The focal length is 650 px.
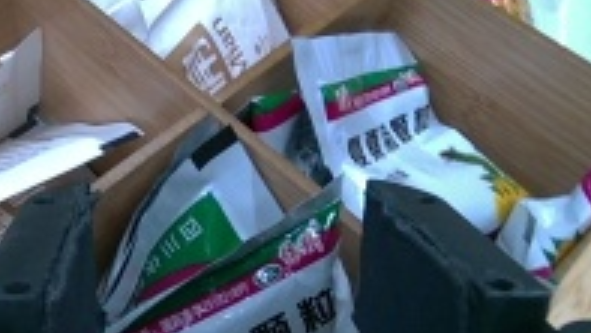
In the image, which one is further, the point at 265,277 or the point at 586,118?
the point at 586,118

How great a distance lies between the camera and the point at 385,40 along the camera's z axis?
16.7 cm

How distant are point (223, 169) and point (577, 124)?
3.37 inches

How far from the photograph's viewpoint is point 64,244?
0.077m

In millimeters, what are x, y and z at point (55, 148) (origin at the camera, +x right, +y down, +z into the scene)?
(-54, -4, 141)

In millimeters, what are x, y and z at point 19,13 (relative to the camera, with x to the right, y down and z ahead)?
(-69, -39, 155)

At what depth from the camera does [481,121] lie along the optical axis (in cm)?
17.6

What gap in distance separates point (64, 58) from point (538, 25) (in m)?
0.126

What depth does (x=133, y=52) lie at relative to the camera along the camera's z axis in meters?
0.134

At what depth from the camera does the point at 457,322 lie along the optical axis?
72 mm

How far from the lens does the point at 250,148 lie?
0.123 m

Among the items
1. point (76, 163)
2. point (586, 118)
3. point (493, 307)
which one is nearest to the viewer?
point (493, 307)

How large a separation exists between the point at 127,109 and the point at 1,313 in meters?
0.089

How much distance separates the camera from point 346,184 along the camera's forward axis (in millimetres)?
129

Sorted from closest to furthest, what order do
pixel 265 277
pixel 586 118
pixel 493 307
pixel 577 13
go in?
pixel 493 307 < pixel 265 277 < pixel 586 118 < pixel 577 13

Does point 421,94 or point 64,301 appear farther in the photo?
point 421,94

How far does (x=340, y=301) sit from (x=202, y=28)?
0.279ft

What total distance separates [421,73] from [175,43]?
0.214ft

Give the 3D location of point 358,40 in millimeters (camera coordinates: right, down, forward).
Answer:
(13, -29, 155)

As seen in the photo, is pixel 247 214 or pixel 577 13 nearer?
pixel 247 214

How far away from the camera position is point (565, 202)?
0.147 meters

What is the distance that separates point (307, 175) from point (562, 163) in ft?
0.239

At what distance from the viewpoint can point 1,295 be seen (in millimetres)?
63
